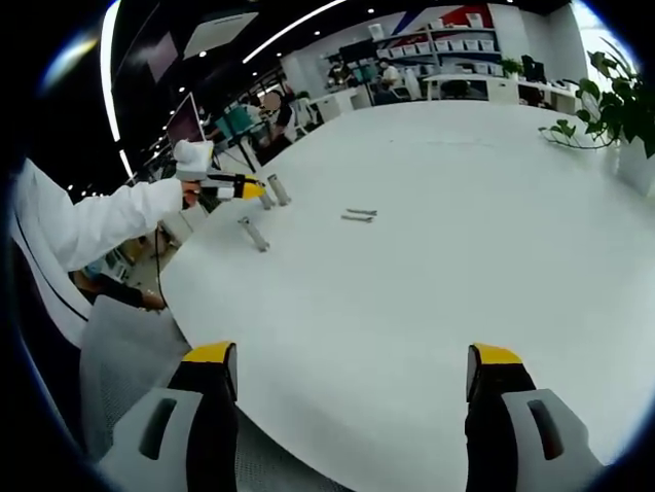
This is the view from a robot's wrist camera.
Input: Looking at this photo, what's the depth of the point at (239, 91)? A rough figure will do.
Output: It's roughly 64 in from the lens.
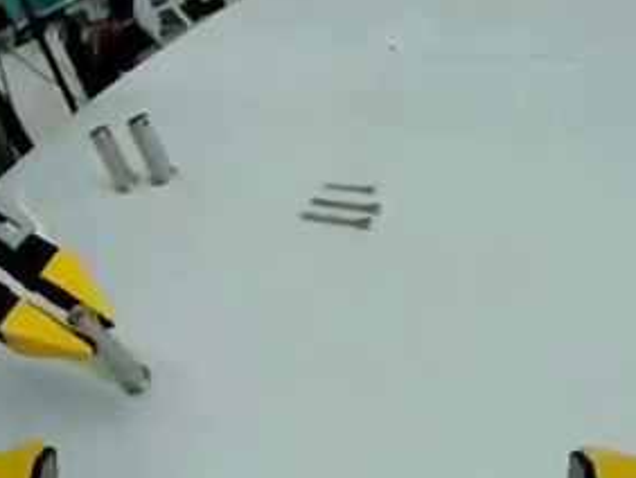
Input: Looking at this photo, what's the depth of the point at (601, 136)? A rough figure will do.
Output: It's roughly 13 in from the lens.
